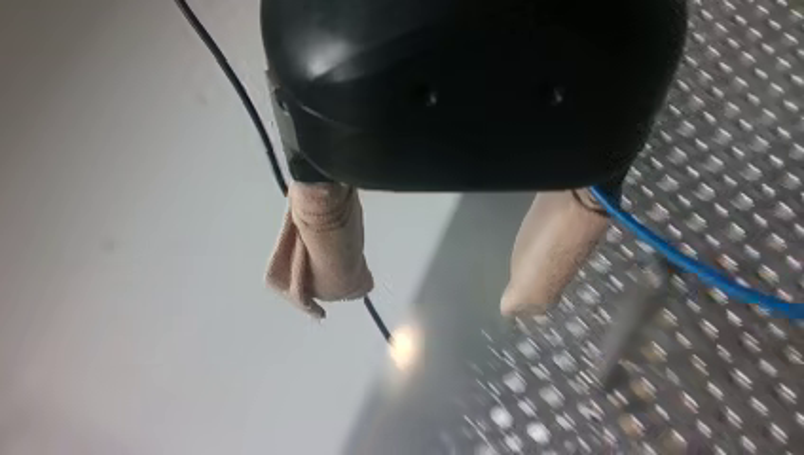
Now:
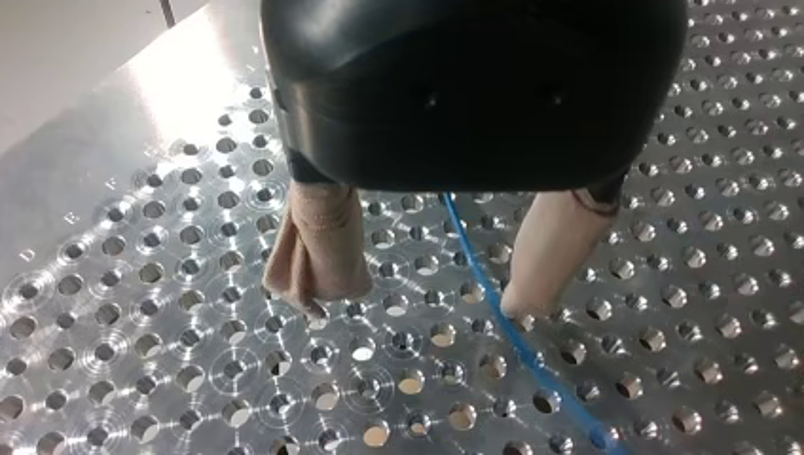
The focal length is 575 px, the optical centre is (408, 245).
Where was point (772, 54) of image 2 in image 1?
out of view
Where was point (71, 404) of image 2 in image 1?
out of view
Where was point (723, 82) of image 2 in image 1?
out of view
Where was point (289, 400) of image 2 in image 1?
out of view
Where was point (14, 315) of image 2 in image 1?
out of view
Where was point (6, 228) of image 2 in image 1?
out of view
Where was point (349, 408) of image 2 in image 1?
out of view
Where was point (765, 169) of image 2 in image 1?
out of view
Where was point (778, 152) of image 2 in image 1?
out of view
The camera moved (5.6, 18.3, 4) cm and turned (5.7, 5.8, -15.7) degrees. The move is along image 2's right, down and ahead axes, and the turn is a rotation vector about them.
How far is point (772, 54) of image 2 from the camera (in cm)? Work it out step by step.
Same point in image 1: out of view, so can't triangulate
Estimated depth ≈ 27.8 cm
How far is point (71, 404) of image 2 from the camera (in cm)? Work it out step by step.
Same point in image 1: out of view, so can't triangulate
Estimated depth ≈ 18.7 cm
